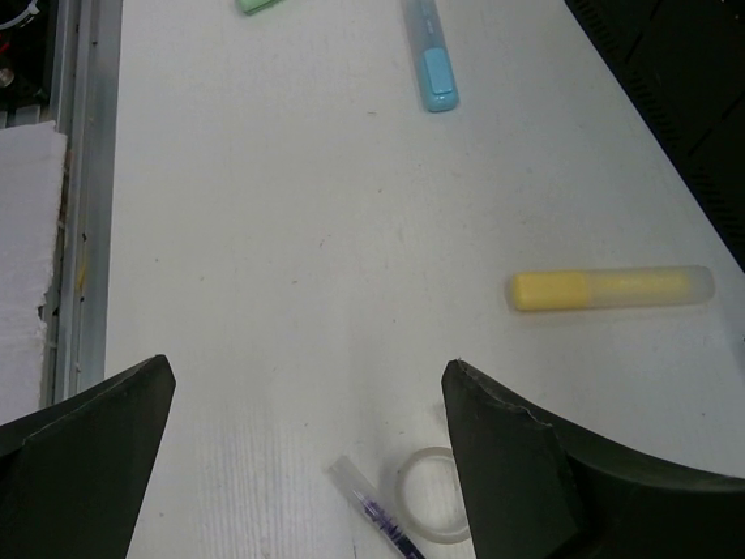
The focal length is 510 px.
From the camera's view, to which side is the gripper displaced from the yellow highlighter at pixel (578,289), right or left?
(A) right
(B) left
B
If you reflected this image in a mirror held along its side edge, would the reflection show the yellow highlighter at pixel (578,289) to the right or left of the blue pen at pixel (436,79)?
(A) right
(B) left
B
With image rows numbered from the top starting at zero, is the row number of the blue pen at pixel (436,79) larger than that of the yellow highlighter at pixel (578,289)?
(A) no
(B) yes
A
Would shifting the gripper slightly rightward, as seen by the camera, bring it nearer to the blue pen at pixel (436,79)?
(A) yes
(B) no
A
